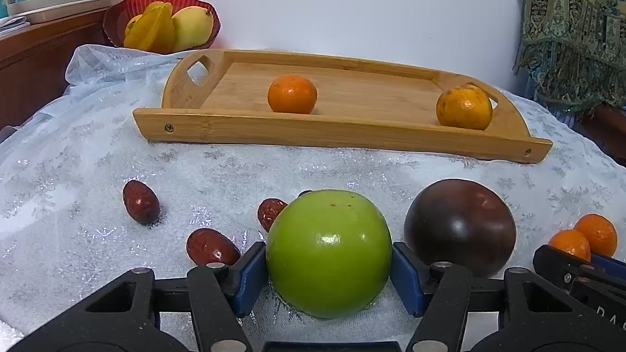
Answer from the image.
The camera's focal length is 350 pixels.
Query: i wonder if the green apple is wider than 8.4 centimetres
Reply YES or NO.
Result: NO
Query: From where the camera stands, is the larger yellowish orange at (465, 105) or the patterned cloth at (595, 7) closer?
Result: larger yellowish orange
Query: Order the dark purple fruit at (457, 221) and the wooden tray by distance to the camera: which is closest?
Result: dark purple fruit
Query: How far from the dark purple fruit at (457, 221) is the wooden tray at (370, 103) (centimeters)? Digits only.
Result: 22.4
